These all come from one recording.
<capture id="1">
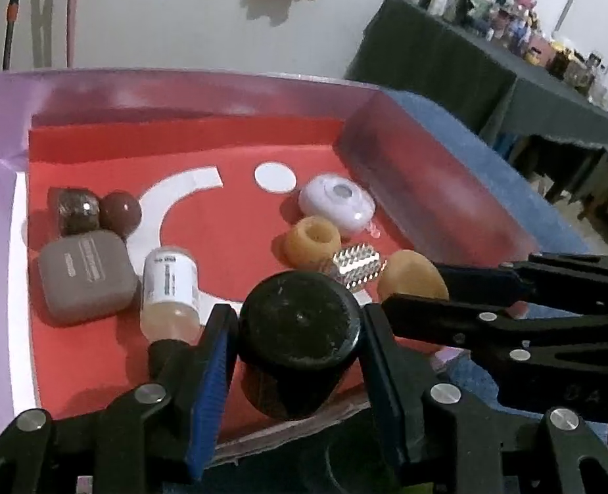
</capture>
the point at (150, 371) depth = 0.156 meters
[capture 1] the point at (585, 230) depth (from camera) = 2.168 meters
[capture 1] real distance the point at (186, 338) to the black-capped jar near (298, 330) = 0.087 meters
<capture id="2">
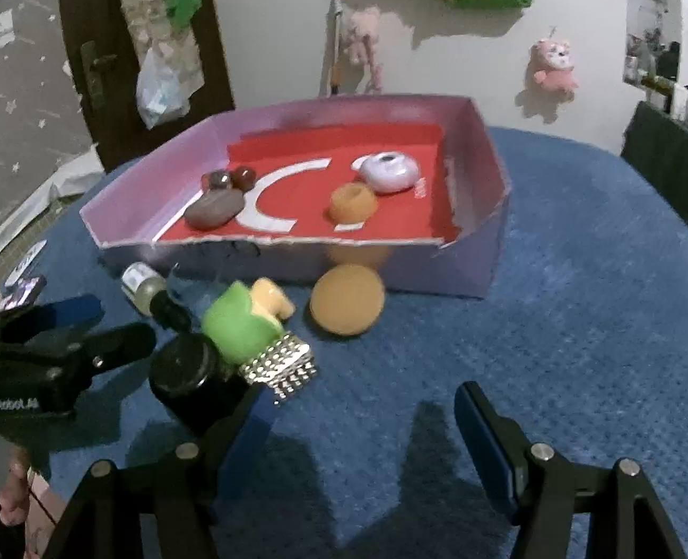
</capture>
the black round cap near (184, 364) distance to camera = 0.113 meters
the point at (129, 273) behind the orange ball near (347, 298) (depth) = 0.040 meters
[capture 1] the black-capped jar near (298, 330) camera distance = 0.103 meters
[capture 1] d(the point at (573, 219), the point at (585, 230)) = 0.116 meters
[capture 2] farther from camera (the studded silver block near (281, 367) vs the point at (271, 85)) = The point at (271, 85)
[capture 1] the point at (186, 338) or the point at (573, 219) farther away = The point at (573, 219)
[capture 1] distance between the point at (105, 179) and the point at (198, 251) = 0.085 meters
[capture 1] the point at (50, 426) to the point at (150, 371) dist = 0.093 meters
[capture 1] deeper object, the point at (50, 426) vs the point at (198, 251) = The point at (198, 251)
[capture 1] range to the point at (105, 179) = 0.244 meters
